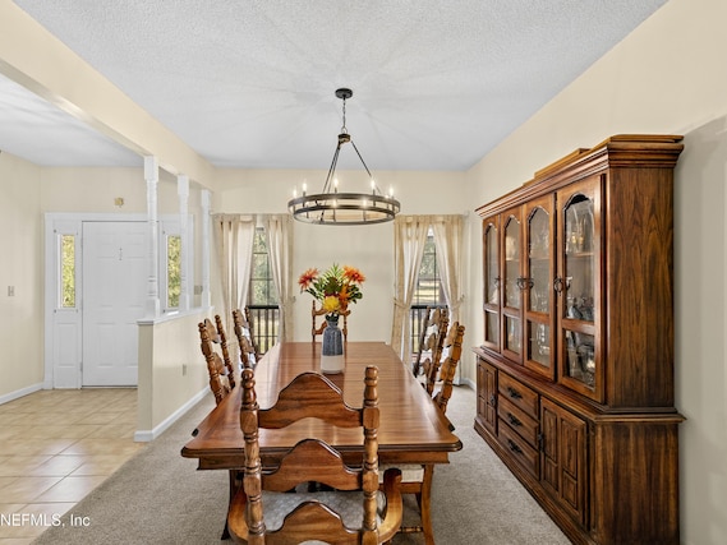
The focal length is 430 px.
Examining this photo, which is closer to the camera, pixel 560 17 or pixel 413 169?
pixel 560 17

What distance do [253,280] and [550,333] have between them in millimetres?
4044

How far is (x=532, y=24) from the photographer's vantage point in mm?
2353

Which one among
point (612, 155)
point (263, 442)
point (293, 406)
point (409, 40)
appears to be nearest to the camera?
point (293, 406)

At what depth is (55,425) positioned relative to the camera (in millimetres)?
3935

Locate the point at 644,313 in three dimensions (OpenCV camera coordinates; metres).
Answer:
(1.35, 0.20, 2.07)

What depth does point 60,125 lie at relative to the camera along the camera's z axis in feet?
12.6

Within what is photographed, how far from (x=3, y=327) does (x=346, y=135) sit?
441 cm

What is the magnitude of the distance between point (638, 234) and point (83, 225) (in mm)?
5787

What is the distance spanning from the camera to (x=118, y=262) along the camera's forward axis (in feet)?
17.4

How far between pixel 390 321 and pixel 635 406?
3679mm

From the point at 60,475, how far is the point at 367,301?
3.58 metres

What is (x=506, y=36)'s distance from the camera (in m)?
2.47

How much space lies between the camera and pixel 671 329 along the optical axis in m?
2.08

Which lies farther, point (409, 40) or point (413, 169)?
point (413, 169)

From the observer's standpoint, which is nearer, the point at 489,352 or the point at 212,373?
the point at 212,373

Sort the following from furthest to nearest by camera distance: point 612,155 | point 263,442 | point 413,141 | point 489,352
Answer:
point 413,141 → point 489,352 → point 612,155 → point 263,442

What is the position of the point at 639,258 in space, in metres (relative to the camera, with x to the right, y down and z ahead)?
(1.33, -0.07, 2.08)

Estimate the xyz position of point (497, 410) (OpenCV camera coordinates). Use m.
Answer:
(1.05, 1.08, 3.35)

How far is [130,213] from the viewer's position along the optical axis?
529 cm

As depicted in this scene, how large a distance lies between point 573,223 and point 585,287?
376mm

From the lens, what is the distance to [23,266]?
4941mm

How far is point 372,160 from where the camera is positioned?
5096mm
